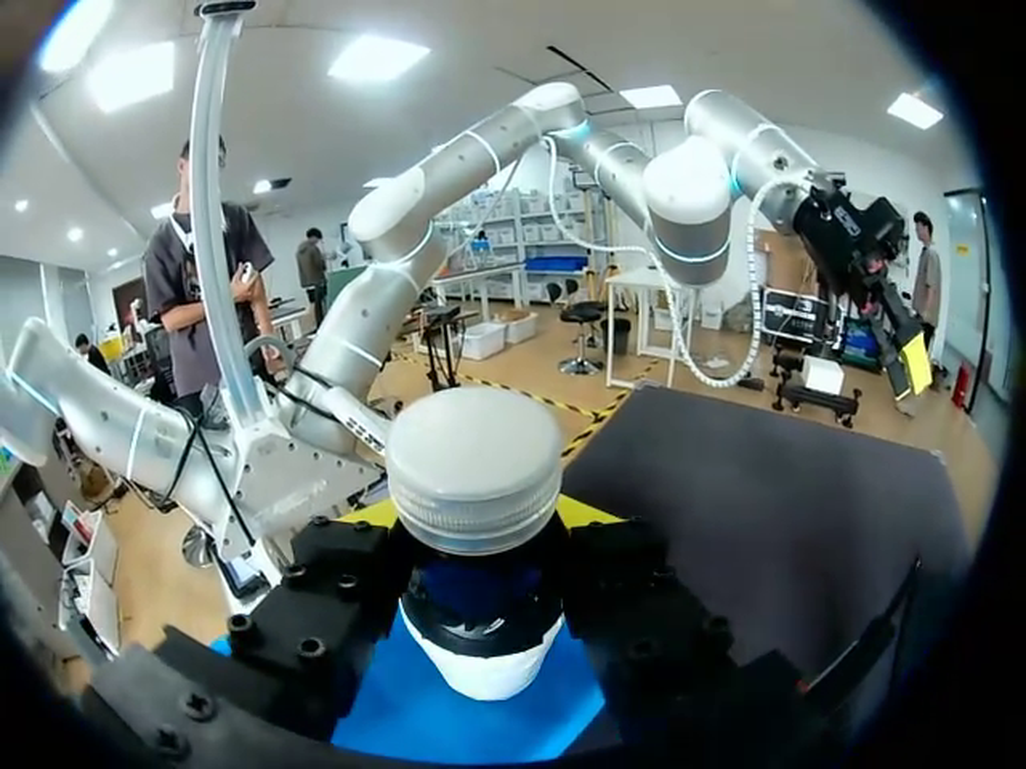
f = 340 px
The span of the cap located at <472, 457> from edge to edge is 3.9 cm.
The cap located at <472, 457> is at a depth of 7.4 cm.
